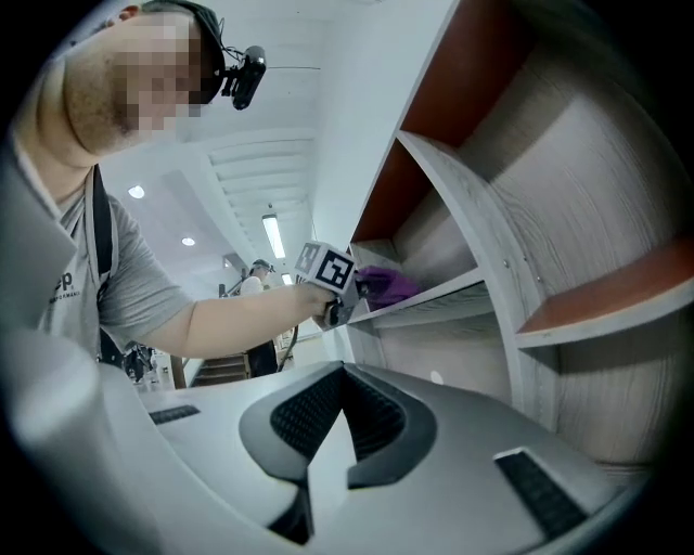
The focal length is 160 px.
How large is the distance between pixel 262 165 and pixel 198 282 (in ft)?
10.717

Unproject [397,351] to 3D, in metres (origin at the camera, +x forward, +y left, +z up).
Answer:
(0.546, -0.180, -0.270)

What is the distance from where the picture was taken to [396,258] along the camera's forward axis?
0.468m

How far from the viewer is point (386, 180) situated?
260mm

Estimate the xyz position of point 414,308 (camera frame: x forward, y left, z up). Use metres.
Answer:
(0.398, -0.172, -0.081)

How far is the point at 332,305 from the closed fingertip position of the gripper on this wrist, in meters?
0.191

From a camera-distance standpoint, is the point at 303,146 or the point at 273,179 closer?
the point at 303,146

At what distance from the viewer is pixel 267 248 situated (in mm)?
3041

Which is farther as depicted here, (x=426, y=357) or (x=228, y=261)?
(x=228, y=261)

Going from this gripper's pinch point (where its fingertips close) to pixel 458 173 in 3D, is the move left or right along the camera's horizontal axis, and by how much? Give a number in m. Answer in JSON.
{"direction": "right", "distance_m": 0.144}

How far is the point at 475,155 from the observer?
0.610 ft

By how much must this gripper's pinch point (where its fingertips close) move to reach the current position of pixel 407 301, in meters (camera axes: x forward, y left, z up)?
(0.133, -0.098, 0.015)

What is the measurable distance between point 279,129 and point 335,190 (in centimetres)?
97.8

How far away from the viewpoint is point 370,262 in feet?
1.468

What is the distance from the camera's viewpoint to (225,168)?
1.350m

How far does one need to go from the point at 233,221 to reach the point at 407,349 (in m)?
2.581

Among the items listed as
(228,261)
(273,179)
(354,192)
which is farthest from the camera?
(228,261)

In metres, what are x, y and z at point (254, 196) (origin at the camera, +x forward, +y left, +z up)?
(1.858, 1.225, 1.053)

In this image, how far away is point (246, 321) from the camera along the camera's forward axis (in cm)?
22.9

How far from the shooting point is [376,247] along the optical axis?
0.464 metres

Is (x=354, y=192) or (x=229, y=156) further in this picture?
(x=229, y=156)

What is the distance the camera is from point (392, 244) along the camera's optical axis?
0.478m

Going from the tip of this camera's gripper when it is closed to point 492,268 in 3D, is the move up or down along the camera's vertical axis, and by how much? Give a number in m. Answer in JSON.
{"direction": "up", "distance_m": 0.060}

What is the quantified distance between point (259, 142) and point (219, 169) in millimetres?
566

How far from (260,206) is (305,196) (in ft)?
2.126

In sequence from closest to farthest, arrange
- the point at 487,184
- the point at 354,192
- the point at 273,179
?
the point at 487,184 < the point at 354,192 < the point at 273,179

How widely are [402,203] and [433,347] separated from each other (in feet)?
1.182
